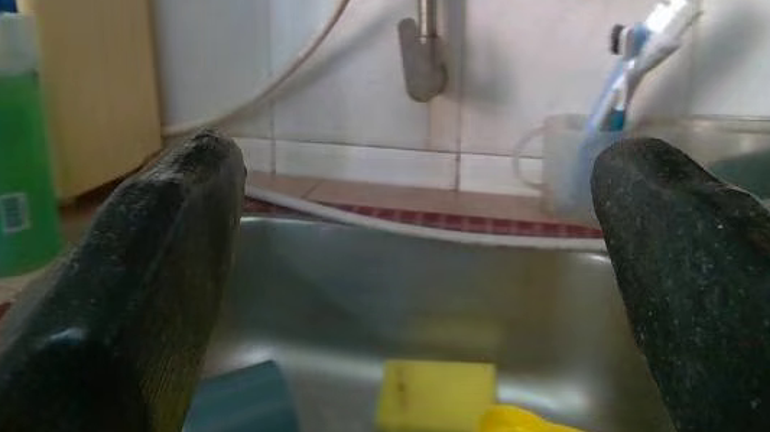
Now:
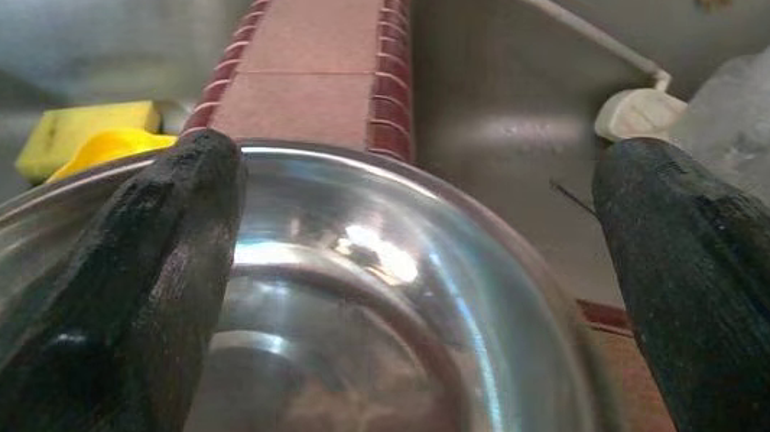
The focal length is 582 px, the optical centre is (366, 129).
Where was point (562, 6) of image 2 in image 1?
out of view
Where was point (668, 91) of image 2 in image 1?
out of view
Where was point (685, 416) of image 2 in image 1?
on the gripper
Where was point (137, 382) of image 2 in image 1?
on the gripper
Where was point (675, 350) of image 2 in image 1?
on the gripper
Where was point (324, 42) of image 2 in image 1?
out of view
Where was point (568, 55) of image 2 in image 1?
out of view
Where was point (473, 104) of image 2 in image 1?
out of view
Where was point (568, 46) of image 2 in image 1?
out of view
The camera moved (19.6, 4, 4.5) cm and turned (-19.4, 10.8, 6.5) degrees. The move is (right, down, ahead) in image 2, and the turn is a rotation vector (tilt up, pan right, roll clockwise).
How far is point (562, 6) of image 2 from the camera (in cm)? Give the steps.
Match in image 1: out of view, so can't triangulate
Depth by eye: about 42.1 cm
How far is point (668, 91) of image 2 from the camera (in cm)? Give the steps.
Match in image 1: out of view, so can't triangulate
Depth by eye: about 44.8 cm
